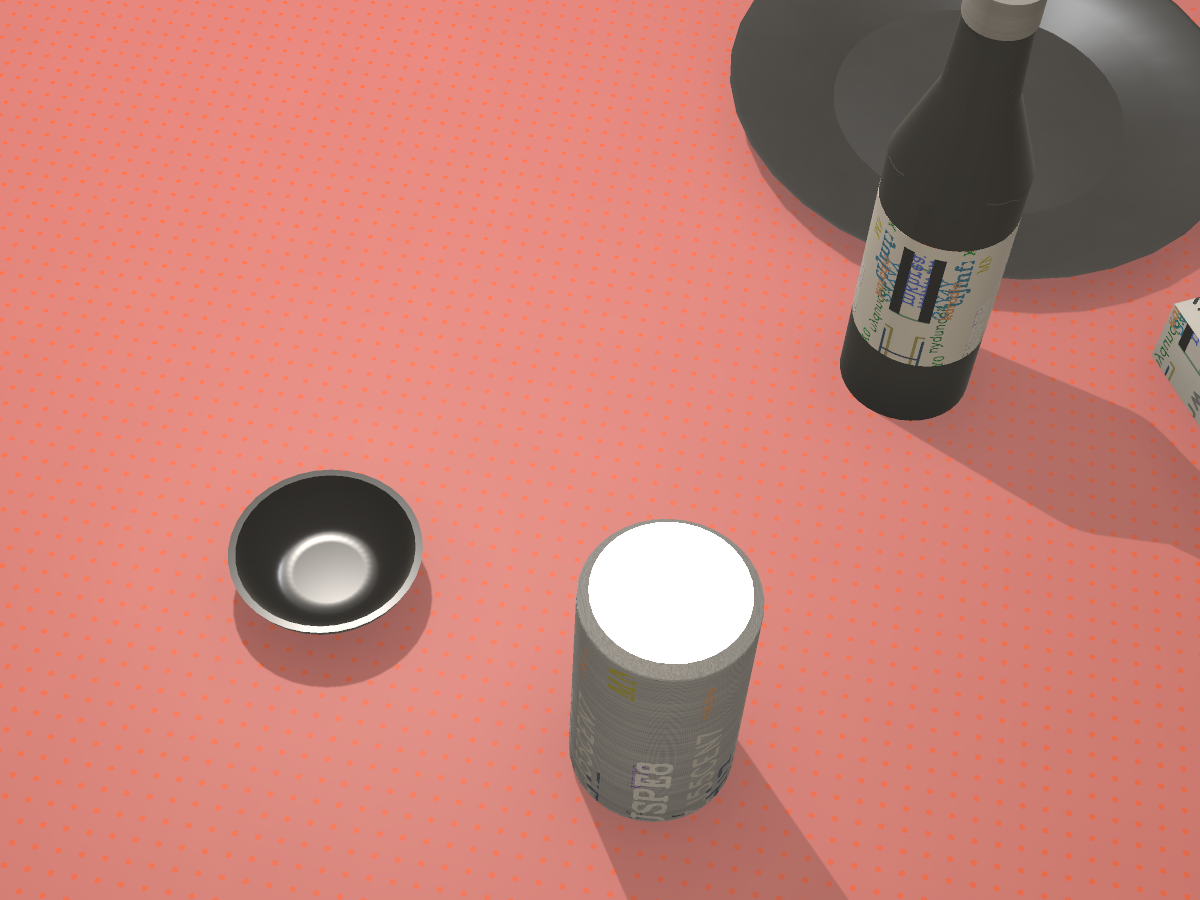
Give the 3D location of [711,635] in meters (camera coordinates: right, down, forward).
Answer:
(0.038, 0.064, 0.641)

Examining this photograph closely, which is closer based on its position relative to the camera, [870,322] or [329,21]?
[870,322]

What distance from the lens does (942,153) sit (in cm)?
73.0

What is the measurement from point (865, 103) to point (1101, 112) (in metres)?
0.123

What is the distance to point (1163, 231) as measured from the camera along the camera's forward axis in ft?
2.961

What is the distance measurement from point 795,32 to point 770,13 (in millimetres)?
17

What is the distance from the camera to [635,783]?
2.302ft

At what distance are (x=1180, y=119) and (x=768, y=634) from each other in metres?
0.378

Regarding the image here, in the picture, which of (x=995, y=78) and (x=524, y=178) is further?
(x=524, y=178)

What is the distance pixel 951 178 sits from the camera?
73.3 cm

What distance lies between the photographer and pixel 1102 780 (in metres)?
0.749

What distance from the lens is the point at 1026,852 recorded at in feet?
2.394

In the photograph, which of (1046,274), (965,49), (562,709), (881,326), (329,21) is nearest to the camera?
(965,49)

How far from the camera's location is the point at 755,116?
0.939 meters

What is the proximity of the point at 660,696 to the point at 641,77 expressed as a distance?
43.5 centimetres

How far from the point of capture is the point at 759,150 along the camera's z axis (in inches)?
36.33

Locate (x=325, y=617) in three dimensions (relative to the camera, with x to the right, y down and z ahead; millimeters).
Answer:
(-114, 70, 774)
